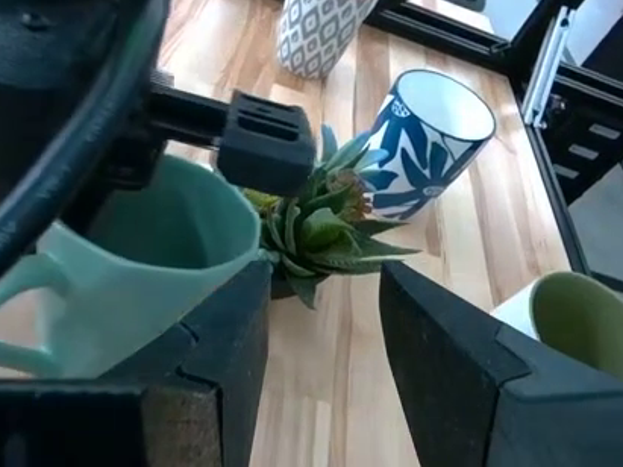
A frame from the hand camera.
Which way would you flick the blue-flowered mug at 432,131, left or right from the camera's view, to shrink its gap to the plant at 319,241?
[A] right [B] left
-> B
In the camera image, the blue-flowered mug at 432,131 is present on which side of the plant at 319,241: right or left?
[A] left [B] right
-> B
